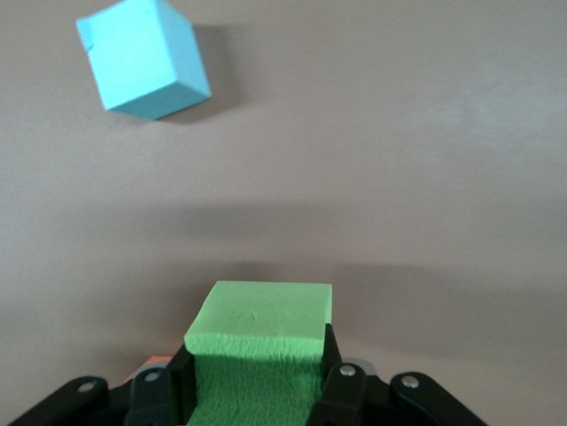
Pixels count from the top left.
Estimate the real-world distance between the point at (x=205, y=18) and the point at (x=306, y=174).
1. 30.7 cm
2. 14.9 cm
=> 2. 14.9 cm
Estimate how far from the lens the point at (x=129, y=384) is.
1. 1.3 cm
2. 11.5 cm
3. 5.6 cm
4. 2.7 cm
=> 2. 11.5 cm
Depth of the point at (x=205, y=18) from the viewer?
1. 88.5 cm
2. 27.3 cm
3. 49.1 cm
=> 2. 27.3 cm
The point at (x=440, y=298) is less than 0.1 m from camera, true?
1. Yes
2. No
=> 2. No
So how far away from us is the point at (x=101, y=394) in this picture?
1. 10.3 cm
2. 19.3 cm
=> 1. 10.3 cm
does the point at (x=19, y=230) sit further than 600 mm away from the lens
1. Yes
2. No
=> 2. No
